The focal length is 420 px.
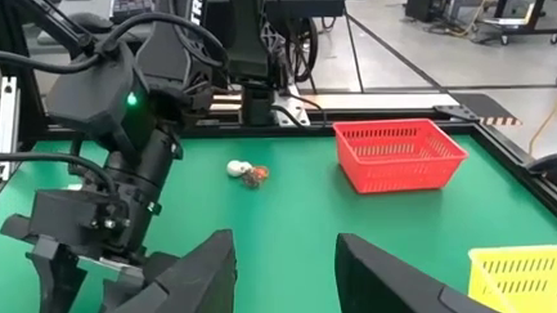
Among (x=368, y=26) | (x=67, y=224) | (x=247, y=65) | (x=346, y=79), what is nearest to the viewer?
(x=67, y=224)

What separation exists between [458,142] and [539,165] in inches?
5.18

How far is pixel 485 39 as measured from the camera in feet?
14.301

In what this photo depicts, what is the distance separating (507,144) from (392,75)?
2858 millimetres

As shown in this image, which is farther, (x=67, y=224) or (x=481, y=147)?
(x=481, y=147)

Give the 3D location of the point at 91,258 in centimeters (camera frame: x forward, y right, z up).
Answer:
(32.9, -15.4, -8.4)

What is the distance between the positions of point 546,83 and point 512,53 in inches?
28.64

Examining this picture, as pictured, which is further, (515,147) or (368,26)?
(368,26)

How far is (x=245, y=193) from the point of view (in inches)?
21.87

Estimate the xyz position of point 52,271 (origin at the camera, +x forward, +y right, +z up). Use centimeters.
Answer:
(32.1, -18.4, -9.3)

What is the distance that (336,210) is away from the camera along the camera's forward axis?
538 millimetres

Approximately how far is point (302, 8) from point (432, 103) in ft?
1.342

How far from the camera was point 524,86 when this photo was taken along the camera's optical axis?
10.999ft

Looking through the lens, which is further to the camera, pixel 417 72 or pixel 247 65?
pixel 417 72

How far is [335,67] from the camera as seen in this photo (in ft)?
11.621

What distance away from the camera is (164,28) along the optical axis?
1.245ft

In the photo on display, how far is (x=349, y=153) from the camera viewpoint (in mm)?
578

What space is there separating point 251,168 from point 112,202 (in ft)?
0.929

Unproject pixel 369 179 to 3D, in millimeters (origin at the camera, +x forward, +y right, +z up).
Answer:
(558, 118, -31)

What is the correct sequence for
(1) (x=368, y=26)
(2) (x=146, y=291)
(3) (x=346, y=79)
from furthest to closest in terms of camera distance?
(1) (x=368, y=26) > (3) (x=346, y=79) > (2) (x=146, y=291)

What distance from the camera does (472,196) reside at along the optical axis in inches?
23.01

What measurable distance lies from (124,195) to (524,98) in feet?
11.203

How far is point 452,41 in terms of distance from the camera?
168.35 inches
